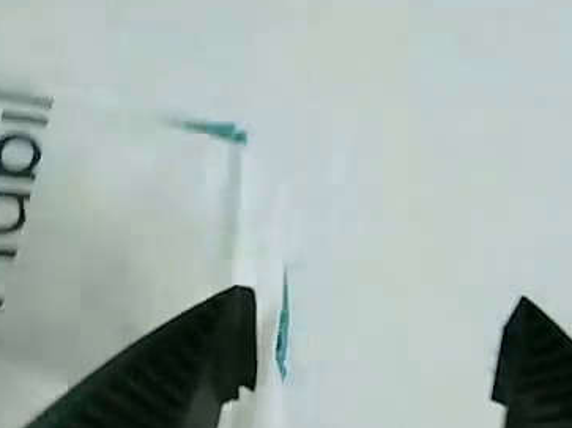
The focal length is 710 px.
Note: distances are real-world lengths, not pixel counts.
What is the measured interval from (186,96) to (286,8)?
62 mm

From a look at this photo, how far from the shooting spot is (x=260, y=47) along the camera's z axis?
11.31 inches

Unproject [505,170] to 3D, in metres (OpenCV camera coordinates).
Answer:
(0.095, -0.019, 0.312)

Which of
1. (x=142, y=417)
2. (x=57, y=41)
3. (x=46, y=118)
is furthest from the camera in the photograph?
(x=57, y=41)

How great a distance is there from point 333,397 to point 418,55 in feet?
0.50

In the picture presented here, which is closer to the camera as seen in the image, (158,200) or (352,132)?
(158,200)

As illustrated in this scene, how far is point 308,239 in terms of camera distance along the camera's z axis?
0.27 meters

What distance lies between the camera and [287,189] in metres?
0.26

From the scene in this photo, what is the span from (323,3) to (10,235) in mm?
172

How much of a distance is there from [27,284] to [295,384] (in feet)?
0.33

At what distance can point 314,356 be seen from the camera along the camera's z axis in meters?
0.26

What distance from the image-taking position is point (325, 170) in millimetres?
278

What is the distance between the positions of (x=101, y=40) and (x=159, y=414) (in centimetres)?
19.5

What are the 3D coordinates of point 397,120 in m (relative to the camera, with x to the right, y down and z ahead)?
(0.047, -0.039, 0.300)

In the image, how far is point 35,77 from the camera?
251 mm

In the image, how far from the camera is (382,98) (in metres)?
0.30

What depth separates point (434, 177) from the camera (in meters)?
0.30

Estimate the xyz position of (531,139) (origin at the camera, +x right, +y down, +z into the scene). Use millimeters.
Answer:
(110, -34, 322)

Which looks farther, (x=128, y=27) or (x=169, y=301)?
(x=128, y=27)

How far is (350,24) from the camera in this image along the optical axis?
30.7 cm

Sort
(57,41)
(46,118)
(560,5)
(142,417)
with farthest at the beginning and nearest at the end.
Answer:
(560,5), (57,41), (46,118), (142,417)

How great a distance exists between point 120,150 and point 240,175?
49mm
